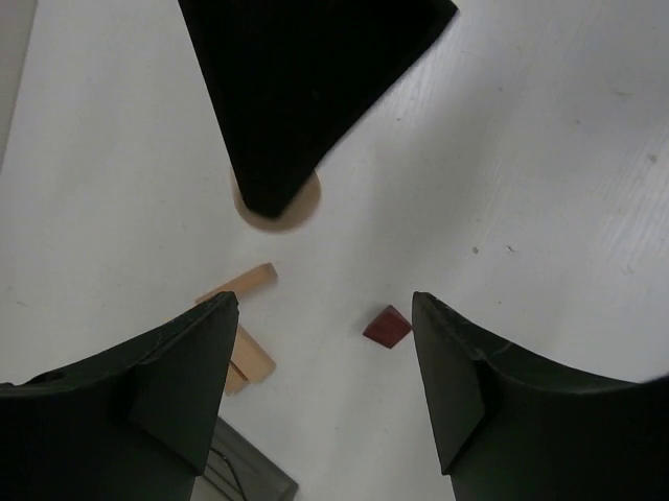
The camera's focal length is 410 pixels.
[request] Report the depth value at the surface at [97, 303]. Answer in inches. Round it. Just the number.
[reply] 17
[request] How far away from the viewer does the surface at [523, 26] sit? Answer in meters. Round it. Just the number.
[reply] 0.31
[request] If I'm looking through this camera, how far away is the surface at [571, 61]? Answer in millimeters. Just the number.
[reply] 308
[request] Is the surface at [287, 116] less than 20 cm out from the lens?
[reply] yes
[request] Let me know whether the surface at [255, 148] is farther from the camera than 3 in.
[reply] yes
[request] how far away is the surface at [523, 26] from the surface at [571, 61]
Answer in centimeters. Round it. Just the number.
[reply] 5
